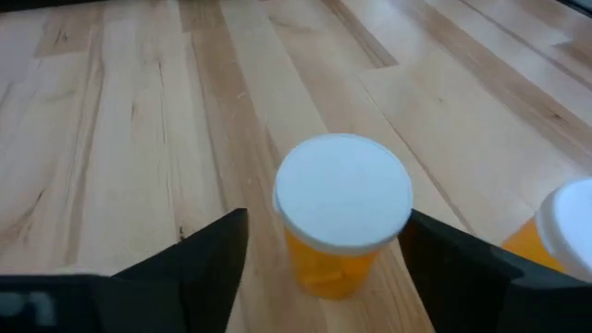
The left/right gap between the gripper fingers and the white cap at (342, 192) measures 4 millimetres right.
The camera is separated from the white cap at (342, 192) by 95 millimetres.
To aim directly at the white cap at (342, 192), the end effector must shift, in its own camera frame, up.
